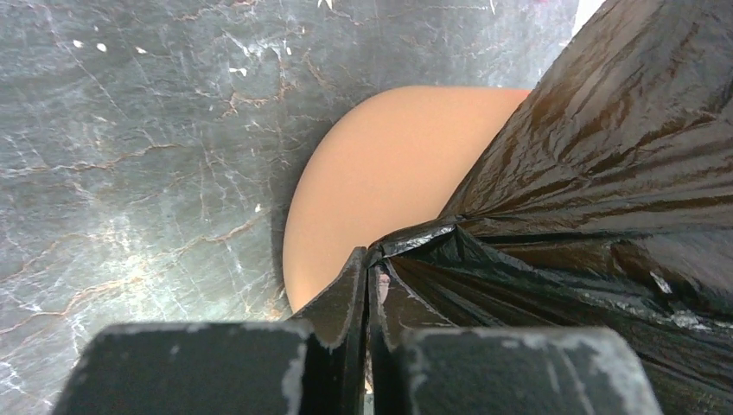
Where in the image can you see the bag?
(606, 173)

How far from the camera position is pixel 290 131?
0.22m

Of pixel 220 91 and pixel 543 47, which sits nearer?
pixel 220 91

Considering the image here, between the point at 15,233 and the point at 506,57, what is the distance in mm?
456

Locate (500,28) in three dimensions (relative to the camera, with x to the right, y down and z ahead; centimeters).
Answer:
(14.0, -19.7, 40.6)

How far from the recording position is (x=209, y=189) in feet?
0.62

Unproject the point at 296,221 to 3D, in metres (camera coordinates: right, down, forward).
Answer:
(-0.044, 0.008, 0.215)

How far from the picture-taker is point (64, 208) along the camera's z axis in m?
0.14

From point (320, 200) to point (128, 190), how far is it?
0.09 m

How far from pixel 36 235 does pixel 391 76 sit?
22.7cm

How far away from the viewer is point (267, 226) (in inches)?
8.78

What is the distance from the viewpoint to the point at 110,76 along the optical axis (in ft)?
0.47

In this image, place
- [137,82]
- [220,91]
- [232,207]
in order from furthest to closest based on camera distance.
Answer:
[232,207]
[220,91]
[137,82]

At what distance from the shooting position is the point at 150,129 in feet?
0.53

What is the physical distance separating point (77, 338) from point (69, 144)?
8.2 cm

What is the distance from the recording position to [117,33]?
0.467 ft

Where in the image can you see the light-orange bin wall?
[388,165]

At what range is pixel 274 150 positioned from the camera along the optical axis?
213mm

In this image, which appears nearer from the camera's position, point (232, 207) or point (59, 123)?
point (59, 123)
